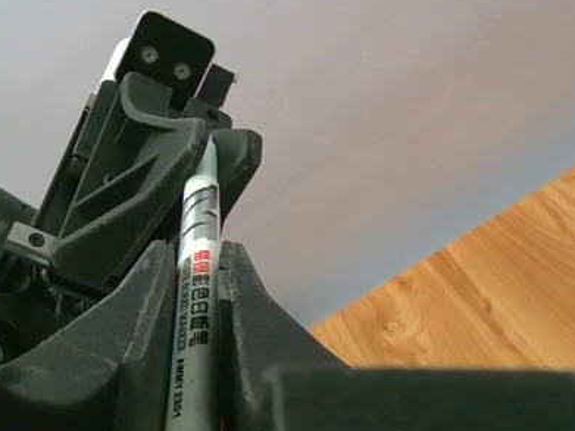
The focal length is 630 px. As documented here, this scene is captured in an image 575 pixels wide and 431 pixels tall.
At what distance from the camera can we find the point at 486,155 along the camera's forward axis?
30.40 inches

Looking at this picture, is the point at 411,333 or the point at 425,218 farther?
the point at 425,218

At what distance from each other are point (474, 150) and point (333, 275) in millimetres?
225

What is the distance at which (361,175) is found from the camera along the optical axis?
743 millimetres

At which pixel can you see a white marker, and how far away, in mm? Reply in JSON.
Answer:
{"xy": [193, 328], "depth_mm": 114}

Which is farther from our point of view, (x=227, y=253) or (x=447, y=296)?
(x=447, y=296)

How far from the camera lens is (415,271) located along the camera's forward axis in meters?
0.747

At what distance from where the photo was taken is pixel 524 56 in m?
0.727

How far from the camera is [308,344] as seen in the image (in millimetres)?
89

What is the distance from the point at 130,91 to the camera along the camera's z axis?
0.255 meters

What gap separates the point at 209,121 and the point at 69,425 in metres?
0.238

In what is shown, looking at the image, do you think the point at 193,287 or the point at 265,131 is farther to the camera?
the point at 265,131

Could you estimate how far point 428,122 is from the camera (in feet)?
2.408

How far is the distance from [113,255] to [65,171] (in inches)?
2.68

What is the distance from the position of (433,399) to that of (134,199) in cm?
16.8

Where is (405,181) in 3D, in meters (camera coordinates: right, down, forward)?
(0.136, -0.041, 0.761)

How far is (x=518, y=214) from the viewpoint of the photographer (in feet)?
2.422

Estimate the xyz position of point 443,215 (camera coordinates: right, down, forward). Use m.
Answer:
(0.188, -0.001, 0.796)
